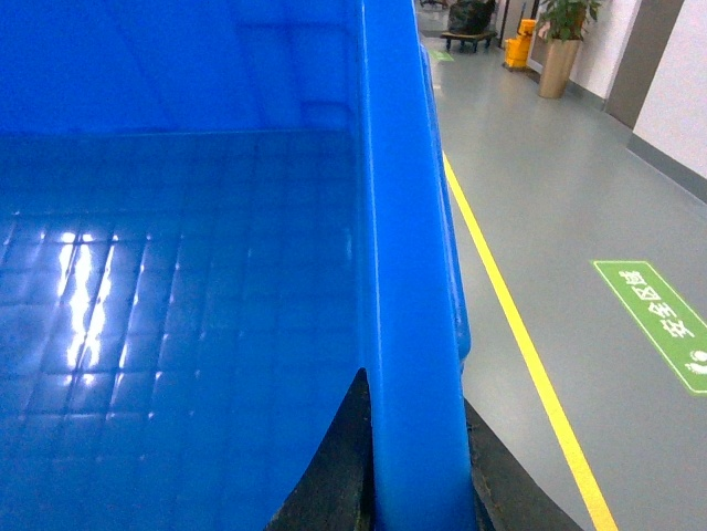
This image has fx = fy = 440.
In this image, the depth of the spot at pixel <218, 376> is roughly 0.233 metres.
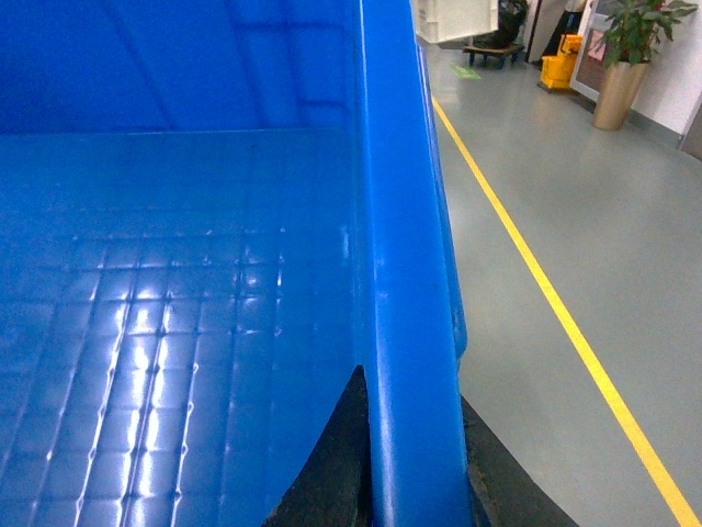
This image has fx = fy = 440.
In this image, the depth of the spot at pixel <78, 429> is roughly 0.226 metres.
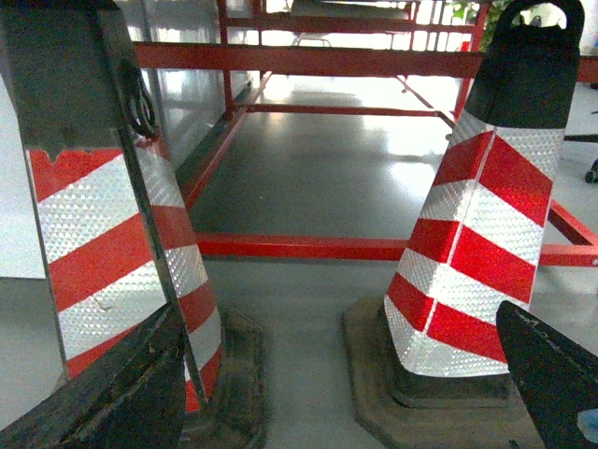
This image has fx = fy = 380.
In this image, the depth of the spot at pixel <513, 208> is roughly 0.515 metres.
